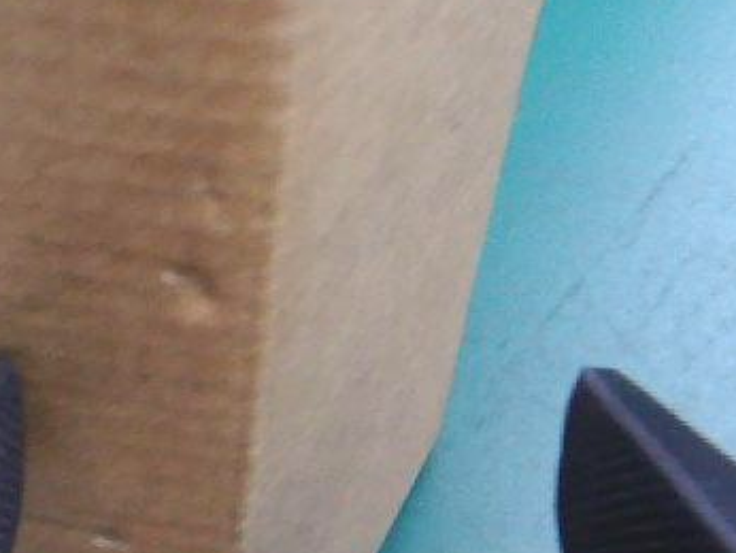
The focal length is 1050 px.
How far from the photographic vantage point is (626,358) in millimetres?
280

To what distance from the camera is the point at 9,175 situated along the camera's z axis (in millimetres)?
104

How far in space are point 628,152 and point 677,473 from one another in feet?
0.757

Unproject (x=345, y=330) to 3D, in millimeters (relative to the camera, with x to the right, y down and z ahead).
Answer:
(-3, 7, 146)

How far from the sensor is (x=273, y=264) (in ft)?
0.350

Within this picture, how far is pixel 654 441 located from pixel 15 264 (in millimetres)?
67

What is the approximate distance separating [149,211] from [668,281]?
8.44 inches

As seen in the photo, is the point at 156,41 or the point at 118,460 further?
the point at 118,460

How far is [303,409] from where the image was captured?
13.8cm

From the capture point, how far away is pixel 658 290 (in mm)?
291

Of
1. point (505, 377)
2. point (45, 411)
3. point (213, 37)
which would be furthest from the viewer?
point (505, 377)

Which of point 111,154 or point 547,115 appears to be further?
point 547,115

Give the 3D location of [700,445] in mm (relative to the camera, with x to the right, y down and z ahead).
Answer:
(31, 15, 104)

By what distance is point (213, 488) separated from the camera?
0.417 feet

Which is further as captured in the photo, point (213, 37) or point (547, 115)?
point (547, 115)

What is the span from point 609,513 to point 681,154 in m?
0.223

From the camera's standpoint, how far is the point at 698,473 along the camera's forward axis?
0.099 metres

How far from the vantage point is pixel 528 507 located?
0.853 ft

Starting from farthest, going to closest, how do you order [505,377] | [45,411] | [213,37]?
[505,377] → [45,411] → [213,37]

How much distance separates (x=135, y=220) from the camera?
4.12 inches

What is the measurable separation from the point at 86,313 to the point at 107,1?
0.124 feet

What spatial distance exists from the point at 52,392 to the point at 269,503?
0.108ft

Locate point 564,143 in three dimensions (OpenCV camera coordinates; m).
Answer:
(0.059, -0.040, 0.321)
